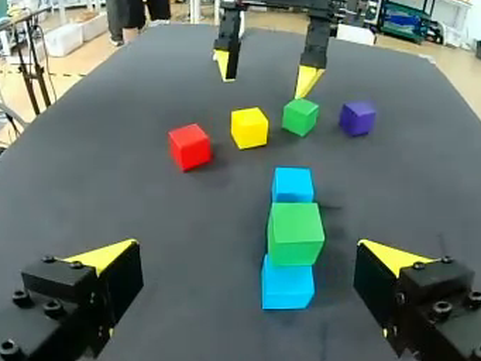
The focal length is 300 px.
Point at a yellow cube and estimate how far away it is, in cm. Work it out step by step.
Location: (247, 123)
Opposite edges: (249, 109), (249, 147)
Apparent size = 147 − 109 = 38 px
Physical size ≈ 4.0 cm
Depth = focal length × physical size ÷ apparent size = 300 × 4.0 ÷ 38 = 31.6 cm
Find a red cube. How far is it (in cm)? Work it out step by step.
Location: (191, 147)
Opposite edges: (183, 128), (197, 165)
Apparent size = √((197 − 183)² + (165 − 128)²) = 40 px
Physical size ≈ 3.8 cm
Depth = focal length × physical size ÷ apparent size = 300 × 3.8 ÷ 40 = 28.5 cm
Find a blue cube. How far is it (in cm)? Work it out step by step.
Location: (292, 186)
Opposite edges: (272, 185), (312, 185)
Apparent size = 312 − 272 = 40 px
Physical size ≈ 3.2 cm
Depth = focal length × physical size ÷ apparent size = 300 × 3.2 ÷ 40 = 24.0 cm
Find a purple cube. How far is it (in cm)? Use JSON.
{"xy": [357, 114], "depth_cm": 33.4}
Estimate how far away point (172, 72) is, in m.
0.45
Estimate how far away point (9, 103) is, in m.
1.76
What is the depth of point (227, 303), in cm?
18.2
